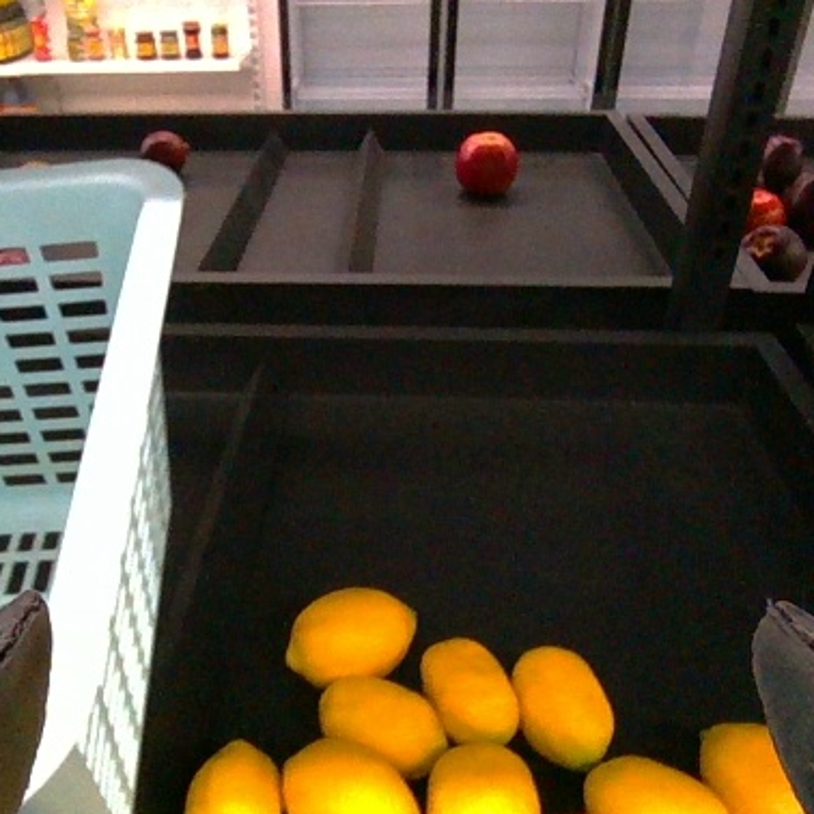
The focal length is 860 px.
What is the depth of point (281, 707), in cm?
57.7
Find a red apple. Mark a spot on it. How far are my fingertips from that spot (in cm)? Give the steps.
Where the fingertips would meet: pixel (399, 629), depth ~ 10.0 cm
Red apple: pixel (487, 162), depth ~ 136.7 cm
Forward = object depth - fingertip depth = 136.7 - 10.0 = 126.7 cm
Right of the fingertips ~ 24.0 cm
Down from the fingertips ~ -46.1 cm
Total distance = sqrt(forward**2 + right**2 + down**2) = sqrt(126.7**2 + 24.0**2 + (-46.1)**2) = 136.9 cm
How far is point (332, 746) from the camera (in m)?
0.518
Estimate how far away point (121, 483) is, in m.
0.262
